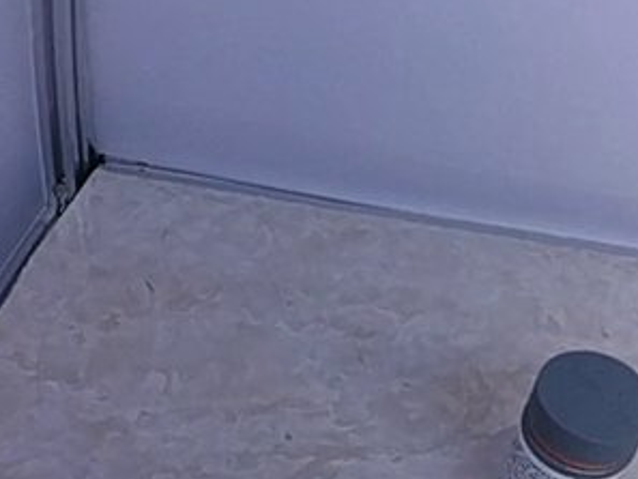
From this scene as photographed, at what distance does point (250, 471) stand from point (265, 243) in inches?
7.48

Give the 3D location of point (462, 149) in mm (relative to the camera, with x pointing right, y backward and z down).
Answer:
(109, -568, -69)

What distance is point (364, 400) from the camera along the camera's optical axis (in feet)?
1.387

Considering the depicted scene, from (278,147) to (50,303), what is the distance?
223 mm

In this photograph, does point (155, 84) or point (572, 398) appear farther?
point (155, 84)

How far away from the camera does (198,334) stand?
0.454 m

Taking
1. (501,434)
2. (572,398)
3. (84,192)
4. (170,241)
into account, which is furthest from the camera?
(84,192)

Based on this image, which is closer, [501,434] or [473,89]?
[501,434]

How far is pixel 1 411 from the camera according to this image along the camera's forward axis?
393mm

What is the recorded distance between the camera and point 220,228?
1.771 feet

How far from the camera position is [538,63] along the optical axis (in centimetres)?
51.6

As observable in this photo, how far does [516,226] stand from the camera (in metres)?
0.597

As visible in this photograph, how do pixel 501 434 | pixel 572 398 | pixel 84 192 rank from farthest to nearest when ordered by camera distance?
pixel 84 192 → pixel 501 434 → pixel 572 398

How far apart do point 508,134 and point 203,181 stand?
24.2 cm

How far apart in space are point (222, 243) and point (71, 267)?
10.5cm

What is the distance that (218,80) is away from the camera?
22.42 inches

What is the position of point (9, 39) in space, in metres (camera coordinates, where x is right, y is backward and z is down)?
(-0.229, -0.512, -0.140)

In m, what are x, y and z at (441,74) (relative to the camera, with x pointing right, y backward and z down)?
(0.087, -0.535, -0.120)

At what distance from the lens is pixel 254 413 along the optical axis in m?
0.411

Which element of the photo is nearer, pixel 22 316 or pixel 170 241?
pixel 22 316

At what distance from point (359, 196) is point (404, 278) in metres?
0.117

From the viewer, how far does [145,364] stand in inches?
16.97

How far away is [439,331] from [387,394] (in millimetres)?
64
